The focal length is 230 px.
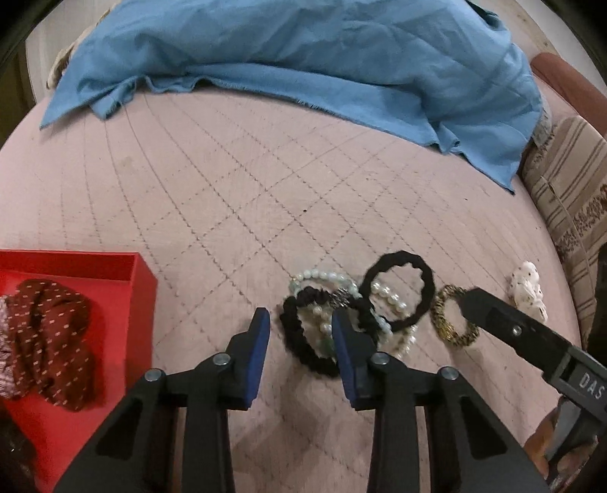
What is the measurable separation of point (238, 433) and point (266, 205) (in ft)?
0.510

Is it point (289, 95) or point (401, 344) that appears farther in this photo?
point (289, 95)

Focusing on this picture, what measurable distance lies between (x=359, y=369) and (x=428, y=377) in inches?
1.08

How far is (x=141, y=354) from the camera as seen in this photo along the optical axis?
3.58 inches

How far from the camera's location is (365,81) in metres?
0.273

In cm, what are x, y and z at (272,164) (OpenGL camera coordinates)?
(-2.6, 8.0, -19.5)

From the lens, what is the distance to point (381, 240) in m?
0.182

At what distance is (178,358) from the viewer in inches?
4.33

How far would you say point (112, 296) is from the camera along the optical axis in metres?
0.110

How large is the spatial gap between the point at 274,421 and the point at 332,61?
39.9 cm

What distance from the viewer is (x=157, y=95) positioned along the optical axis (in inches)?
9.16

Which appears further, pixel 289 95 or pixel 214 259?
pixel 289 95

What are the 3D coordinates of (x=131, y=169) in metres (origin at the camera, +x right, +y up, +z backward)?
(-0.157, 0.078, -0.162)

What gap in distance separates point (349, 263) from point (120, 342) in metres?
0.162

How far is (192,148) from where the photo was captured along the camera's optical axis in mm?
188

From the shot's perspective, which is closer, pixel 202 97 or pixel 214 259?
pixel 214 259

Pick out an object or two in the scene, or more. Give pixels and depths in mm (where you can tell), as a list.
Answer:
- plain blue cloth (304, 57): 243 mm
- pink quilted bedspread (227, 182): 176 mm
- red box (75, 266)
- gold-and-black speckled scrunchie (452, 319): 162 mm
- white dark-spotted scrunchie (529, 290)
- maroon white-dashed scrunchie (49, 338)

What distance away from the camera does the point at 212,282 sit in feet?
0.447
